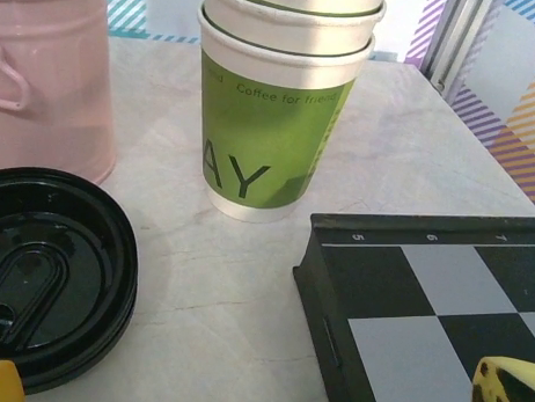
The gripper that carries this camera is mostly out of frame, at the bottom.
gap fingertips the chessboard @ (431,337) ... 12 cm
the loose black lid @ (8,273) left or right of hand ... left
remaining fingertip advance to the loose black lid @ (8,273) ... 9 cm
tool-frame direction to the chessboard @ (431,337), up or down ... down
